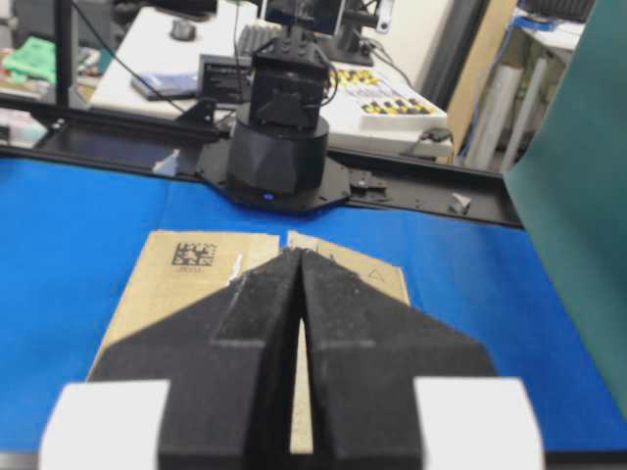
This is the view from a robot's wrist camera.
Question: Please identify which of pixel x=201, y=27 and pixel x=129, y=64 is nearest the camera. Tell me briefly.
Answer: That would be pixel x=129, y=64.

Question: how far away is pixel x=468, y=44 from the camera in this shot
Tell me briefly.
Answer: Around 2.60m.

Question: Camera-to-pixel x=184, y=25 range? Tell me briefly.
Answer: That's 1.42m.

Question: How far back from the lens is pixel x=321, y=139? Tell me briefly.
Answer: Roughly 0.81m from the viewpoint.

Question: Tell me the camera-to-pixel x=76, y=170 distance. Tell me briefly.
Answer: Around 0.79m.

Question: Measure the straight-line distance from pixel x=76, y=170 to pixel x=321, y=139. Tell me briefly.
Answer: Estimated: 0.31m.

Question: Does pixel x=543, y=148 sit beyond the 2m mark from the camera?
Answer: no

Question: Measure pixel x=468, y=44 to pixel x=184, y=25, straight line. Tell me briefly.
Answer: That's roughly 1.54m.

